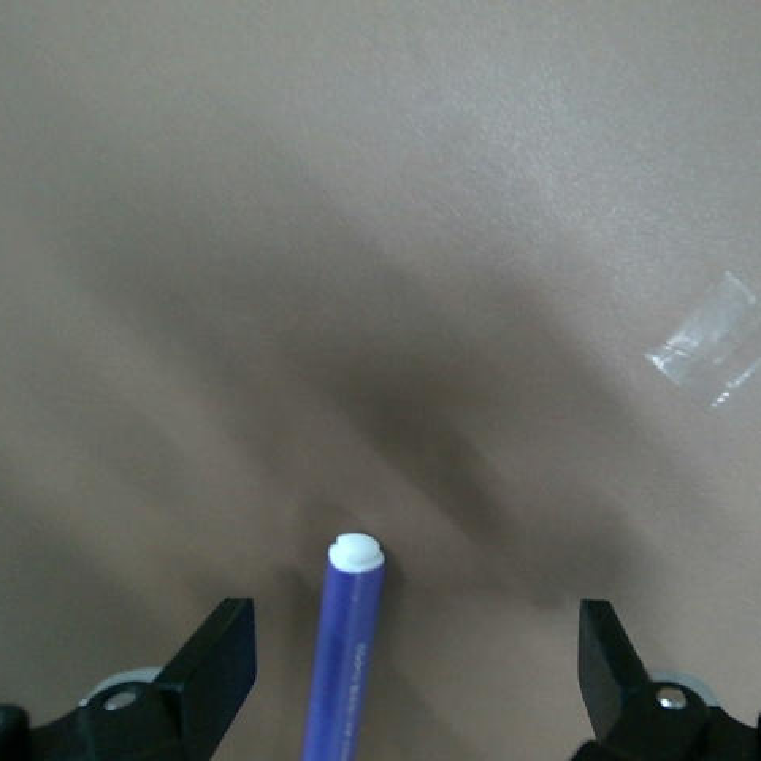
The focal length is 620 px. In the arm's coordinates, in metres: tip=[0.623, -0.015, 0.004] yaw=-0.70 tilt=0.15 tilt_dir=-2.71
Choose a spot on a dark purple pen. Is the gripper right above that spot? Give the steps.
Dark purple pen: at (347, 650)
Spot straight below the gripper: (421, 598)
Error right in the picture ≈ -0.020 m
Error up in the picture ≈ -0.012 m
Picture right, in the arm's axes = (cos(yaw), sin(yaw)) = (cos(-0.70), sin(-0.70)) = (0.765, -0.644)
Picture up, in the arm's axes = (-sin(yaw), cos(yaw)) = (0.644, 0.765)
Move = error right · picture right + error up · picture up = -0.020 · (0.765, -0.644) + (-0.012) · (0.644, 0.765) = (-0.023, 0.004) m
Target = tip + move = (0.623, -0.015) + (-0.023, 0.004) = (0.600, -0.011) m
Length of the move = √((-0.023)² + 0.004²) = 0.023 m
Lined up (within 0.02 m)? 0.023 ≥ 0.02, so no
